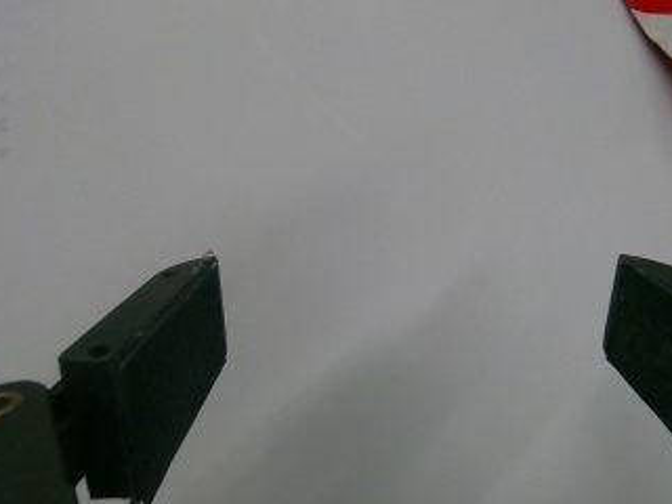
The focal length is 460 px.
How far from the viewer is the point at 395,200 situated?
182 mm

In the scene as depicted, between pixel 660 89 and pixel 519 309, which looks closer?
pixel 519 309

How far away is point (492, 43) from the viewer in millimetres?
237

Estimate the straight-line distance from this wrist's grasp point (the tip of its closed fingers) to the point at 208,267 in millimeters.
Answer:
47

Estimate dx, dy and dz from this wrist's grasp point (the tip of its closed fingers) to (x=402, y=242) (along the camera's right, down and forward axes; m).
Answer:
(0.008, -0.011, 0.058)

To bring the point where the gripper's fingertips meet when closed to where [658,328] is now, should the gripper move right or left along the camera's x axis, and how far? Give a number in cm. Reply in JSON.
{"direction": "right", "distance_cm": 4.1}

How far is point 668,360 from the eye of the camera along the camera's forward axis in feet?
0.248

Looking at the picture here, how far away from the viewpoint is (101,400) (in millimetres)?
65

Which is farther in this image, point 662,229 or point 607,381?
point 662,229

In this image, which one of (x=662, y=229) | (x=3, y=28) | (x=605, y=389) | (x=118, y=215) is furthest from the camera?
(x=3, y=28)

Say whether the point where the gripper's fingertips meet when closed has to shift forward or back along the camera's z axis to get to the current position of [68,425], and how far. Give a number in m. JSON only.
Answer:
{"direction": "back", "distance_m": 0.047}

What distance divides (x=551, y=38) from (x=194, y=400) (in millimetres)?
250

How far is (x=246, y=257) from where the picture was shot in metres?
0.173

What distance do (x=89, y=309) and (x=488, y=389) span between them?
0.139 metres

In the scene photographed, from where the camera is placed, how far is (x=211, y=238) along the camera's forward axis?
0.590ft

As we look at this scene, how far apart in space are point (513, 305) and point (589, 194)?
62 millimetres

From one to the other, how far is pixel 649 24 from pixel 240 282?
25.1cm

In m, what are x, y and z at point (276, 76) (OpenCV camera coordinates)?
(-0.030, -0.090, 0.236)

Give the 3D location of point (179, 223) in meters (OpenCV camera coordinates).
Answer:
(-0.062, -0.011, 0.185)

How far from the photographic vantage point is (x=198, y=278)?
0.088 meters

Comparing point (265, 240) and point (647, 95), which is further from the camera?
point (647, 95)

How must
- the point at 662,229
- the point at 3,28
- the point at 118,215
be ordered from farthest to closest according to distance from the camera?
the point at 3,28
the point at 118,215
the point at 662,229

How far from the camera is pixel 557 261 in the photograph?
0.520ft

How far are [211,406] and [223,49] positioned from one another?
195 mm

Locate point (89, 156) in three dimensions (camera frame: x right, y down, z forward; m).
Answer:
(-0.111, -0.043, 0.213)

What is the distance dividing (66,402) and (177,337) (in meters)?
0.018

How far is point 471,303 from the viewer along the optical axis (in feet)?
0.501
